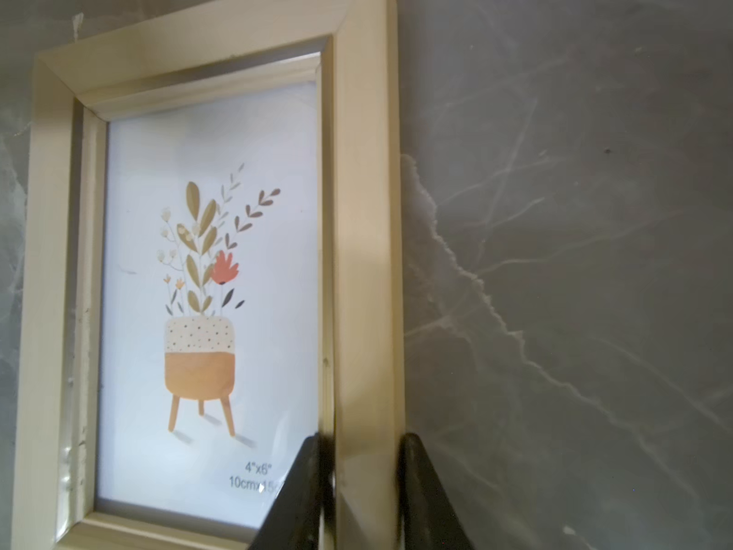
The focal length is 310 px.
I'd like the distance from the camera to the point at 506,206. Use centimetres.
9.6 centimetres
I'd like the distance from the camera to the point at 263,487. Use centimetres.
10.5 centimetres
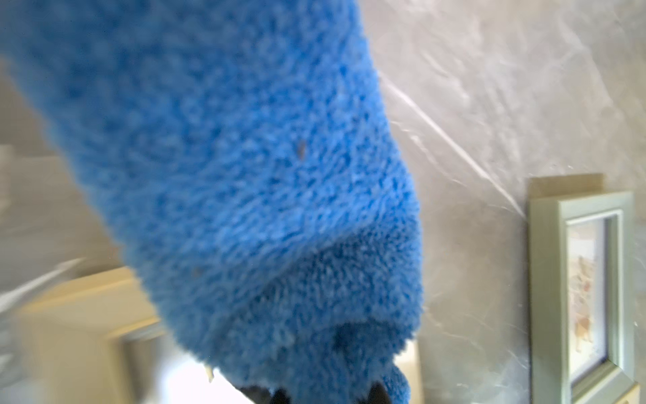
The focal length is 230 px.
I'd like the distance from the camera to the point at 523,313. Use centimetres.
19.9 centimetres
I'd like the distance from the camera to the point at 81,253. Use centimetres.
8.7 centimetres
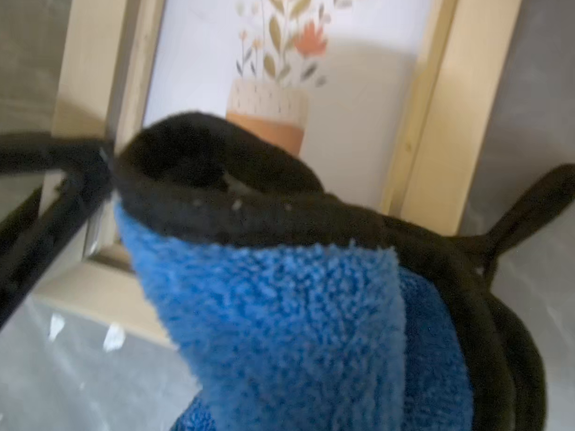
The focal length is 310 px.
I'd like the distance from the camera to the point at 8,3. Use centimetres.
15.7 centimetres
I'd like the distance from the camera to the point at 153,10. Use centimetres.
13.0 centimetres
